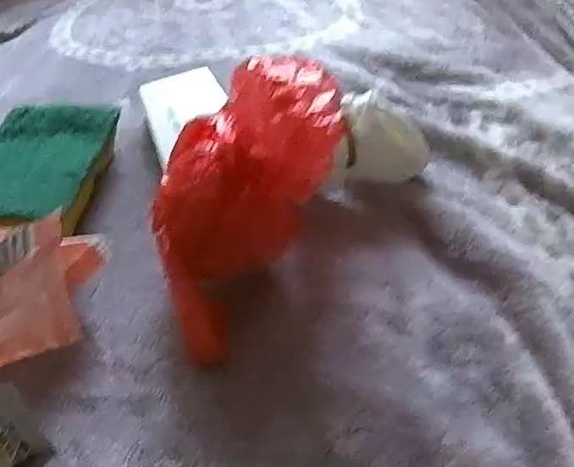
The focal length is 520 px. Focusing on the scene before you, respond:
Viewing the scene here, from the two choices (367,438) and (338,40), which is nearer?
(367,438)

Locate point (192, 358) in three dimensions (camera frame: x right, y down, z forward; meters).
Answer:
(-0.034, 0.045, 0.182)

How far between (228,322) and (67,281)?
6.1 cm

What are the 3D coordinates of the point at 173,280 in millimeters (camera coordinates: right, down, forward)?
(-41, 17, 185)

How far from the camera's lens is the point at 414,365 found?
6.86 inches

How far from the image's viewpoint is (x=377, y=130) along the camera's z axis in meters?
0.233

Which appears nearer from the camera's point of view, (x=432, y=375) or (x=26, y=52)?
(x=432, y=375)

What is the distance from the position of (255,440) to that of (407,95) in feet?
0.750

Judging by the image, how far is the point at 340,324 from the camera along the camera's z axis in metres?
0.188

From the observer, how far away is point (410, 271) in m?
0.206

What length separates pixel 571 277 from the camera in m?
0.203

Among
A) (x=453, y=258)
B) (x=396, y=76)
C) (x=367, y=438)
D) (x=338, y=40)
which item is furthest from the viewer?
(x=338, y=40)

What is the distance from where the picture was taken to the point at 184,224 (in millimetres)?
180

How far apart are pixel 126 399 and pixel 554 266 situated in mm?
185

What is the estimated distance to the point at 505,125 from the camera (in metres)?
0.283

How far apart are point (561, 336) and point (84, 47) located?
1.278 ft

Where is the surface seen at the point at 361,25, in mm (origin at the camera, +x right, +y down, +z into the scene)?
(68, -166, 393)

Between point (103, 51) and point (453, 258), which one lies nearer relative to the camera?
point (453, 258)

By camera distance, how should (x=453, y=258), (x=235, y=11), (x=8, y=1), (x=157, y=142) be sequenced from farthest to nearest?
(x=8, y=1), (x=235, y=11), (x=157, y=142), (x=453, y=258)

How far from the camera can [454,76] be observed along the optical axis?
12.88 inches

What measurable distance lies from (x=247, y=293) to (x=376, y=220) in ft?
0.222

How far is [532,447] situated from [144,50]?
358 mm

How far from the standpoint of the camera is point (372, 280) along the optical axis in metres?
0.203
